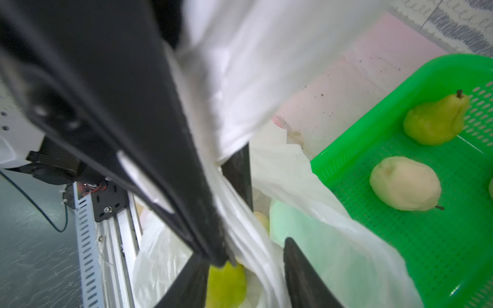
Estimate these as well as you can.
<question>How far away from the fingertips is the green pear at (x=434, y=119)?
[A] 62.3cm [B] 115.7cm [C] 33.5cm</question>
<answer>[C]</answer>
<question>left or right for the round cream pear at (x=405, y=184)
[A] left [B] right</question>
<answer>[B]</answer>
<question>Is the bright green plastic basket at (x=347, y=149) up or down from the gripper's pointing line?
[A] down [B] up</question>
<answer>[A]</answer>
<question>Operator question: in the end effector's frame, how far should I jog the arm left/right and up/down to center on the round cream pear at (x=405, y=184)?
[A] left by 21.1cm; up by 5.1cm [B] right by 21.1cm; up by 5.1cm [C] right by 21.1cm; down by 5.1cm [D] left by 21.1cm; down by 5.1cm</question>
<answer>[C]</answer>
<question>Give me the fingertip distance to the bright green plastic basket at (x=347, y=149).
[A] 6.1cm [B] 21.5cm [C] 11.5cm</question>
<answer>[B]</answer>
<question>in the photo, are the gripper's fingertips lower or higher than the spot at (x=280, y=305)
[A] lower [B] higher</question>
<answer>[B]</answer>
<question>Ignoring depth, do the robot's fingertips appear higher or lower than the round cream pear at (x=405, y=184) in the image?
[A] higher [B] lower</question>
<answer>[B]</answer>
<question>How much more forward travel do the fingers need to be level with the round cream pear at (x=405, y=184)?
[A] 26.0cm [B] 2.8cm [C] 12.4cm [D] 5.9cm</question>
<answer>[C]</answer>
